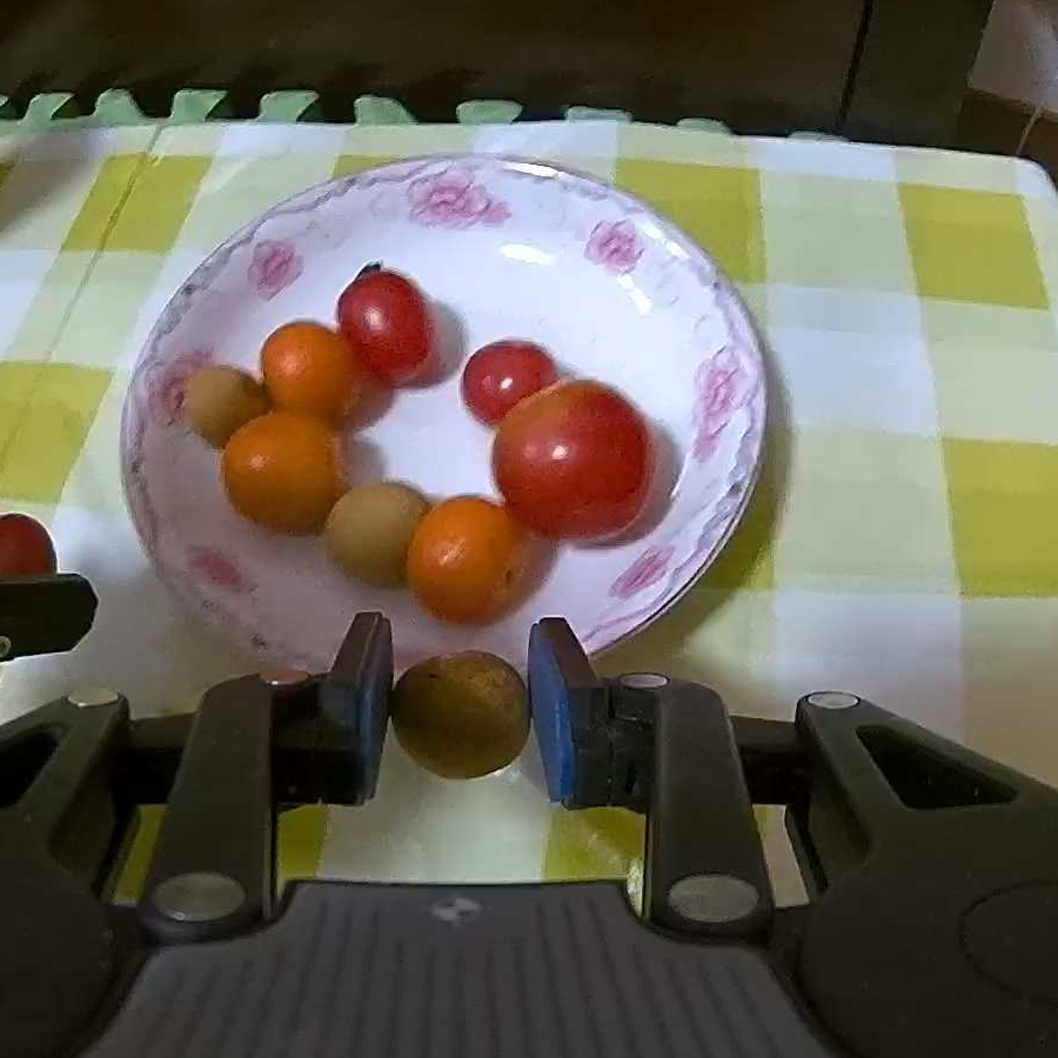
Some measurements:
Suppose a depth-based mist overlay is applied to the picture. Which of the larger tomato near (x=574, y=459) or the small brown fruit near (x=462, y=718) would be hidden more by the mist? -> the larger tomato
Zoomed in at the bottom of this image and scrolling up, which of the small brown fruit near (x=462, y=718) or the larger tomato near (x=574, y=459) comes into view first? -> the small brown fruit
